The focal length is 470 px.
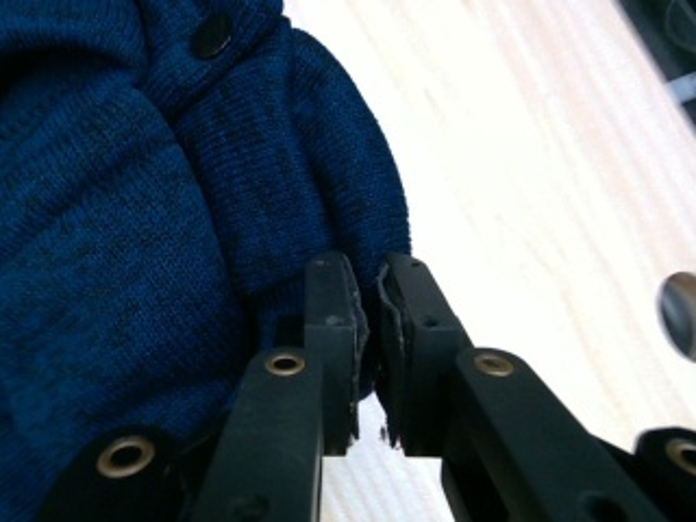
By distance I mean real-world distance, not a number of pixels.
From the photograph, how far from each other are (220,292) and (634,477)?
74mm

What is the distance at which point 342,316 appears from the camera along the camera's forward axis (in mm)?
79

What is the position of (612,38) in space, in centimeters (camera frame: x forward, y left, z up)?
(30.6, -16.6, 14.1)

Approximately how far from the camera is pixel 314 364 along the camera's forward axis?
0.232 feet

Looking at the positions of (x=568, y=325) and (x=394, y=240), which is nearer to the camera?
(x=394, y=240)

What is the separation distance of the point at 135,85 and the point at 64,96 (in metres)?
0.014

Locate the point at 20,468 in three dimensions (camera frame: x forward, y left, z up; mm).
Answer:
(123, 89, -57)

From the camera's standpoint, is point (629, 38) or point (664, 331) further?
point (629, 38)

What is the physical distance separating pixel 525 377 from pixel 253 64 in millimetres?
88

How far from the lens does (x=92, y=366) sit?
9.2 centimetres

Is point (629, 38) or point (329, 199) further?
point (629, 38)

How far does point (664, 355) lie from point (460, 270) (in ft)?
0.414

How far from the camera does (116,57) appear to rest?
8.9 cm

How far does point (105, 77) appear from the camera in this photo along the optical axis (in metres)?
0.090

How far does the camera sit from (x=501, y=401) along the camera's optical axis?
63 millimetres

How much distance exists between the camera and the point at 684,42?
4.937ft

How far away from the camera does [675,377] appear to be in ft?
0.832

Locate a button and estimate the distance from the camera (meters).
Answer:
[212, 35], 0.110 meters

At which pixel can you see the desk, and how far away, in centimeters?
[533, 164], 25.6 centimeters
